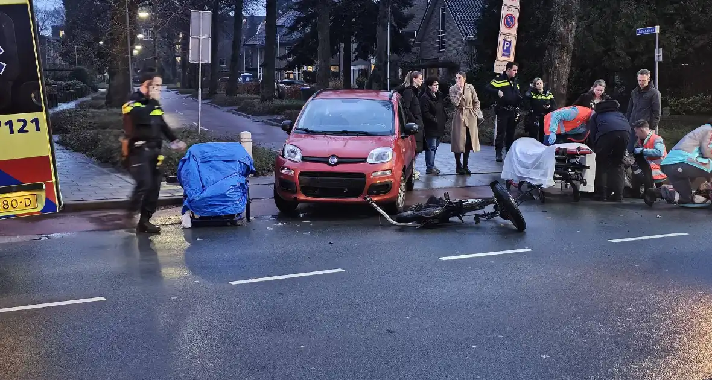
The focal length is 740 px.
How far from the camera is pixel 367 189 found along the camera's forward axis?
949cm

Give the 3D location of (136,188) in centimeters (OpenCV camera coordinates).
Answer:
(-254, -2, 854)

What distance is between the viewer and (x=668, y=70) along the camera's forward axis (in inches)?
1254

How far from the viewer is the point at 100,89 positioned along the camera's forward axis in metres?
72.5

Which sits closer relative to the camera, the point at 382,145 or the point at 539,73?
the point at 382,145

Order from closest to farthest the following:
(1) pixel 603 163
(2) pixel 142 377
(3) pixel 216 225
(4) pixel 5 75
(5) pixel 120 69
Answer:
(2) pixel 142 377 → (4) pixel 5 75 → (3) pixel 216 225 → (1) pixel 603 163 → (5) pixel 120 69

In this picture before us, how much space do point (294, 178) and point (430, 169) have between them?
4.79 meters

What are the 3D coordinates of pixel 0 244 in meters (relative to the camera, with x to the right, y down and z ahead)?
(-3.98, 0.61, 8.26)

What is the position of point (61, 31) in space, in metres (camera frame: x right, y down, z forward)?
(-30.99, -16.65, 77.44)

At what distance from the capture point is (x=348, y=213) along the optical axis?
1024 centimetres

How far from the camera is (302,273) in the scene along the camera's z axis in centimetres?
681

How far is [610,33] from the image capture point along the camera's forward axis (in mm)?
29547

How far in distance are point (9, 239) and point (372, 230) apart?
13.9ft

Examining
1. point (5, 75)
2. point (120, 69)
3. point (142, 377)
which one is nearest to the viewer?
point (142, 377)

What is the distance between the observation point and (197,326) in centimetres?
526

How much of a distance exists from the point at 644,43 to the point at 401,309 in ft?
87.9

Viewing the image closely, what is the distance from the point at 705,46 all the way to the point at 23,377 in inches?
1265

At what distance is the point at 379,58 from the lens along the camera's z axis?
32.4 metres

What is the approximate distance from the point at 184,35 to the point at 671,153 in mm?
50980

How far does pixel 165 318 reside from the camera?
214 inches

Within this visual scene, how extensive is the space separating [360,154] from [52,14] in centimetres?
7925

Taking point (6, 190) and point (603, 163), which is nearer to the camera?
point (6, 190)

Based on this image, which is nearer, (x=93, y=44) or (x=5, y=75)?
(x=5, y=75)
